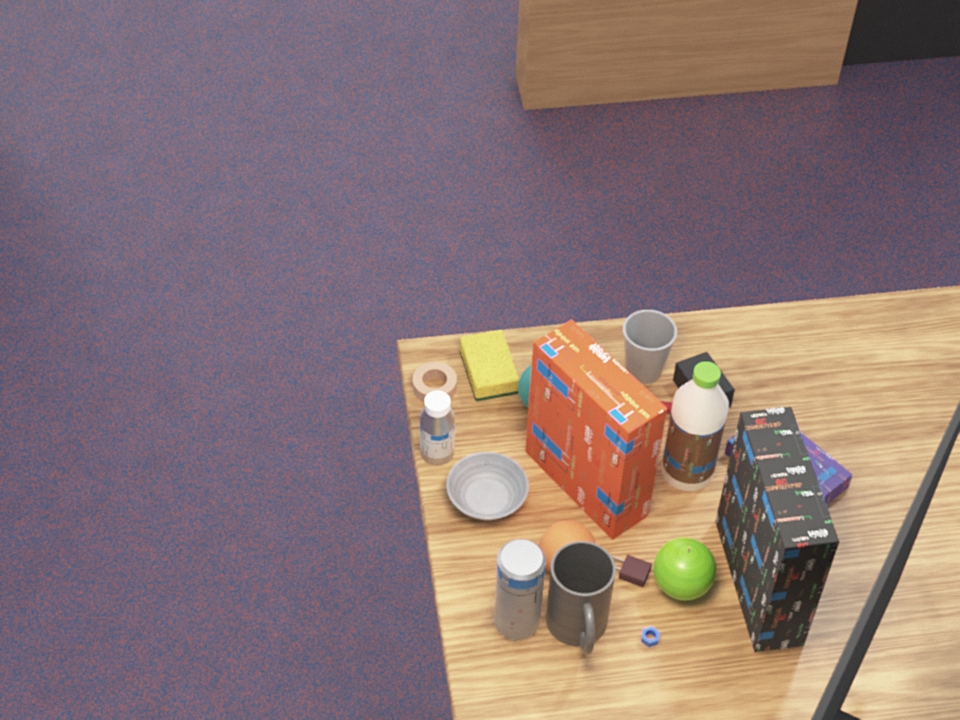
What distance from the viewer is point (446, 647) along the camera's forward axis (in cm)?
184.3

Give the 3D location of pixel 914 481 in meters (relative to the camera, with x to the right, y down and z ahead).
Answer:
(0.535, 0.150, 2.008)

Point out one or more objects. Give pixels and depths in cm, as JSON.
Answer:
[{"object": "plug", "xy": [633, 570], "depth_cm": 189.6}, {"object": "bowl", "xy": [487, 485], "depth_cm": 198.5}]

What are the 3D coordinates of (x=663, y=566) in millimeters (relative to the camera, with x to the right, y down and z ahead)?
(209, 235, 1856)

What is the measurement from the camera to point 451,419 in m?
1.96

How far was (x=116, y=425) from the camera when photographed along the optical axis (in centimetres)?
320.9

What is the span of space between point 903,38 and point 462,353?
2.23 m

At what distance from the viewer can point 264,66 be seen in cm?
391.8

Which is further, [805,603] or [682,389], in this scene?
[682,389]

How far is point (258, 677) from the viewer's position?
2858 mm

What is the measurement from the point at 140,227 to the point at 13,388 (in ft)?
1.63

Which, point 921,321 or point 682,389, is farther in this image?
point 921,321

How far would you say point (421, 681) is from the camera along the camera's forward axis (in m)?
2.86

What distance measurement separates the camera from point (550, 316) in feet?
11.22

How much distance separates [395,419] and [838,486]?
4.600 feet

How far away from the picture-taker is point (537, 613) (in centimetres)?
182.2

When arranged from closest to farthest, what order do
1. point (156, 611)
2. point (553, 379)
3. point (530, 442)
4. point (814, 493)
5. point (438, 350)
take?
point (814, 493)
point (553, 379)
point (530, 442)
point (438, 350)
point (156, 611)

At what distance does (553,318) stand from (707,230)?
43.8 centimetres
